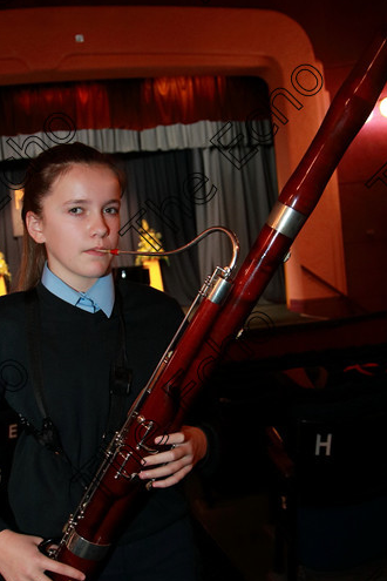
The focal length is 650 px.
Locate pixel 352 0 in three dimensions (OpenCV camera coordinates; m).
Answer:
(1.94, -3.54, 8.27)

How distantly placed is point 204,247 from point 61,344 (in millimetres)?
10715

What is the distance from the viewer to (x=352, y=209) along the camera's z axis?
824cm

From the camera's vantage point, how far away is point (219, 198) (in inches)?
464

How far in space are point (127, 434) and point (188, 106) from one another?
810 centimetres

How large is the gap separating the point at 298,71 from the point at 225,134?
8.80 feet

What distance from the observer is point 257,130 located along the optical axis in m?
10.5

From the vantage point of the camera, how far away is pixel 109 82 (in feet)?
28.7

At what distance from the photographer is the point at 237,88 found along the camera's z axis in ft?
29.5

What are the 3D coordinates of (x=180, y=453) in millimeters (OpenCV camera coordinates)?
(-26, 320, 1252)

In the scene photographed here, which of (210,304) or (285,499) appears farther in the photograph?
(285,499)

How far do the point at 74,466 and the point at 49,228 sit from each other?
19.9 inches

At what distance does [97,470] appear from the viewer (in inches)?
50.6

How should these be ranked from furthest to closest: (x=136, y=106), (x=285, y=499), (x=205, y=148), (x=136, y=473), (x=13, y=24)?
(x=205, y=148) → (x=136, y=106) → (x=13, y=24) → (x=285, y=499) → (x=136, y=473)

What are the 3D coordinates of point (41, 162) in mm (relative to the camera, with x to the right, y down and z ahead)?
(-322, -269, 1376)

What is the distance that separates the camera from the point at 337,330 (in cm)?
762

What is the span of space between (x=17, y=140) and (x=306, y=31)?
4.62m

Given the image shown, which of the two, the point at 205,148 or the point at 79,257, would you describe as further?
the point at 205,148

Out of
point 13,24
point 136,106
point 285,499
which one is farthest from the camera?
point 136,106

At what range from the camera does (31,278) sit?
1480 millimetres

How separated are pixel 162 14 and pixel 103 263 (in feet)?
22.9

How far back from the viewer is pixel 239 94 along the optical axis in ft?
29.5

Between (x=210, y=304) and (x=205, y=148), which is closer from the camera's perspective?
(x=210, y=304)
